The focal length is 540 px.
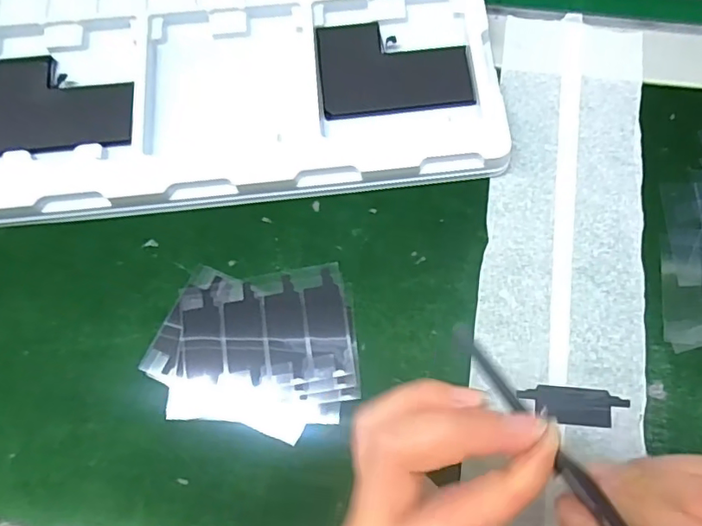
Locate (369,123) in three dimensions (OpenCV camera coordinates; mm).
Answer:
(13, -82, 326)

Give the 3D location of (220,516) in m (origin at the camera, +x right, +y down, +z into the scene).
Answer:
(-0.061, 0.122, 0.267)

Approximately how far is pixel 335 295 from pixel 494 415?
15.6cm

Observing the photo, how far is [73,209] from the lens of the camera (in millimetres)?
324

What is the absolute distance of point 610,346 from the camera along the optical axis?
274mm

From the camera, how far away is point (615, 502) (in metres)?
0.15

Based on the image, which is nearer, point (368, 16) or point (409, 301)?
point (409, 301)

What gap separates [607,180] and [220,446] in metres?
0.26

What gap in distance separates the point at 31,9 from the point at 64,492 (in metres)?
0.29

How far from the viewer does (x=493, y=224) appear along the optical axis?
306mm

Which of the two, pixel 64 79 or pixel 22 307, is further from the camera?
pixel 64 79

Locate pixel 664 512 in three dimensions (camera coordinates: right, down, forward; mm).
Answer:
(92, 74, 147)

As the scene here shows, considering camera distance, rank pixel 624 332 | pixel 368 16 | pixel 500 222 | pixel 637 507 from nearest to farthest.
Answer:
1. pixel 637 507
2. pixel 624 332
3. pixel 500 222
4. pixel 368 16

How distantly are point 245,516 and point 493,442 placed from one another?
15.9 cm

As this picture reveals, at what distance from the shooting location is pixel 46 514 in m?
0.28

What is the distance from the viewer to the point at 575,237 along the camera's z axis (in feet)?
0.98

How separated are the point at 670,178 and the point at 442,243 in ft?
0.47

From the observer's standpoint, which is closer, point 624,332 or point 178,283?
point 624,332

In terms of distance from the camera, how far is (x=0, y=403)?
0.30 metres

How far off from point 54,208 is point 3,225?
3.3 cm

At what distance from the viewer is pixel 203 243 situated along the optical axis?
0.32 meters

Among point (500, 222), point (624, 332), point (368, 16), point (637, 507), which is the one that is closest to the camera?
point (637, 507)

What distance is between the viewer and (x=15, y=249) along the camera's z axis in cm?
33.2
